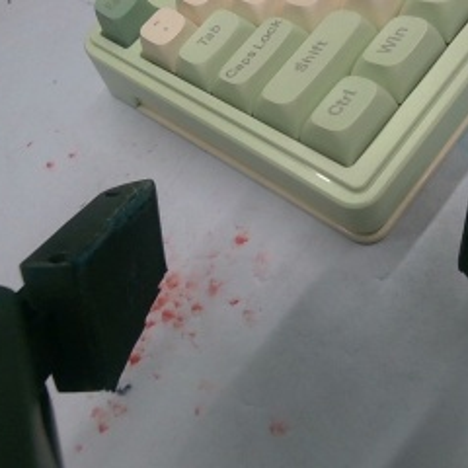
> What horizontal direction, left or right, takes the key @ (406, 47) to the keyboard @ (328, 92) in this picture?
left
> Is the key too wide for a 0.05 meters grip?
no
